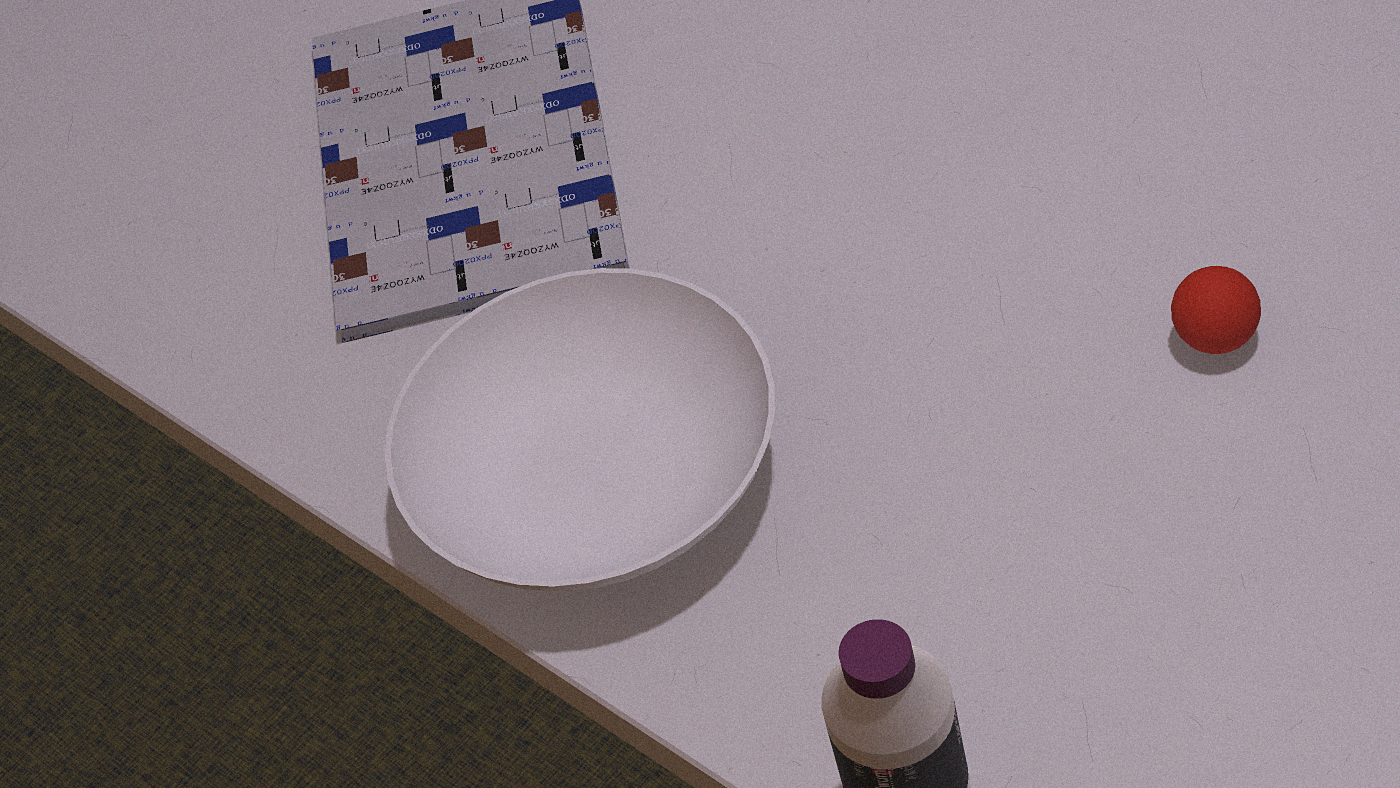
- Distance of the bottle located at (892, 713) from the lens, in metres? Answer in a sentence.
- Measured from the camera, the bottle located at (892, 713) is 1.07 m away.
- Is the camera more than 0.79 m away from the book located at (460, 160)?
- Yes
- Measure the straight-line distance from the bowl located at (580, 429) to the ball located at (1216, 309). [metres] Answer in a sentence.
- The 3D distance between the bowl located at (580, 429) and the ball located at (1216, 309) comes to 0.32 m.
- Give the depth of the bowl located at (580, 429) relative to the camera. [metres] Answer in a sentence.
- The distance between the lens and the bowl located at (580, 429) is 1.31 m.
